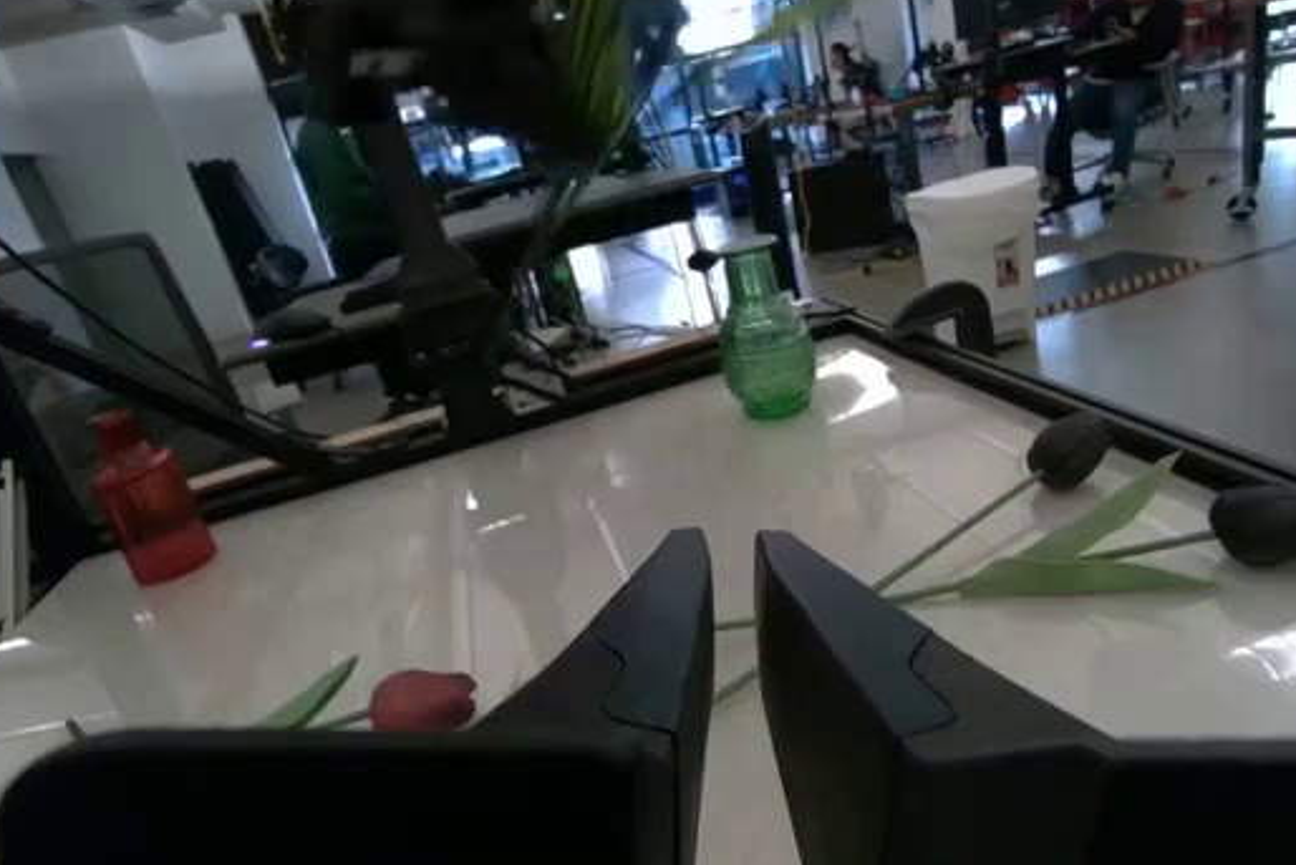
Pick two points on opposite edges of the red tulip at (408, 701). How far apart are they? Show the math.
Real size ≈ 4.4 cm
Edges: (371, 701), (472, 701)
Apparent size = 472 − 371 = 101 px
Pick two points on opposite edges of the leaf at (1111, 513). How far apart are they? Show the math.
Real size ≈ 6.8 cm
Edges: (1043, 559), (1169, 475)
Apparent size = √((1169 − 1043)² + (559 − 475)²) = 151 px
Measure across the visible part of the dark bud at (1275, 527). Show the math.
Real size ≈ 3.3 cm
Edges: (1275, 487), (1275, 563)
Apparent size = 563 − 487 = 76 px
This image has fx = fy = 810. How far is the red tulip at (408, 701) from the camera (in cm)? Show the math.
Distance = focal length × real size / apparent size = 810 × 4.4 / 101 = 35.3 cm
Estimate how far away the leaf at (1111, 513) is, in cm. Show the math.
Distance = focal length × real size / apparent size = 810 × 6.8 / 151 = 36.5 cm
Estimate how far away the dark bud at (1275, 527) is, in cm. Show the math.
Distance = focal length × real size / apparent size = 810 × 3.3 / 76 = 35.2 cm
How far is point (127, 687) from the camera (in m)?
0.478
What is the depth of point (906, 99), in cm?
488.6
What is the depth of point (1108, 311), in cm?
323.2
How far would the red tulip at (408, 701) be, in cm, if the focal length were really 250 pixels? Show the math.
Distance = focal length × real size / apparent size = 250 × 4.4 / 101 = 10.9 cm
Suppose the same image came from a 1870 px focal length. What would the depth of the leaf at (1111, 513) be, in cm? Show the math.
Distance = focal length × real size / apparent size = 1870 × 6.8 / 151 = 84.2 cm
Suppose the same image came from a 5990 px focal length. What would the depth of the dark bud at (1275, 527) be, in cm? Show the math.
Distance = focal length × real size / apparent size = 5990 × 3.3 / 76 = 260.1 cm
